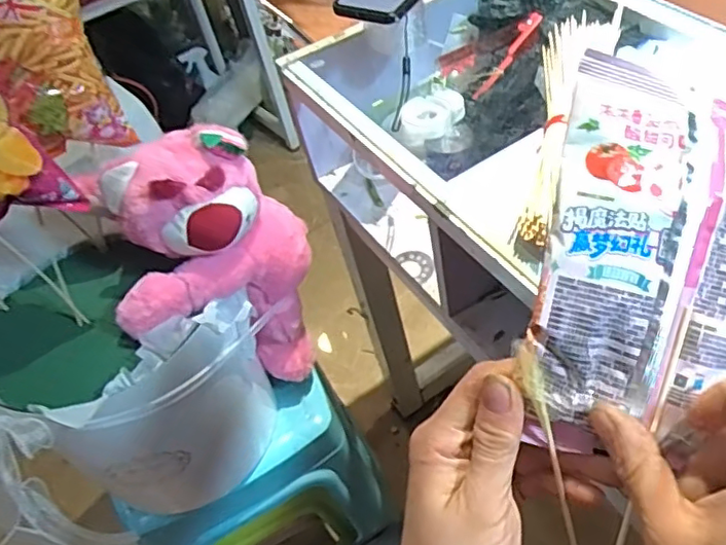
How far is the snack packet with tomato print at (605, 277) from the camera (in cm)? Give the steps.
Endpoints: (643, 66), (574, 452)
True span: about 16.1 cm
Span in the image = sqrt((643 - 574)^2 + (452 - 66)^2) = 392 px
Focal length: about 620 px
Distance from the camera = focal length * true span / span in the image = 620 * 16.1 / 392 = 25.5 cm
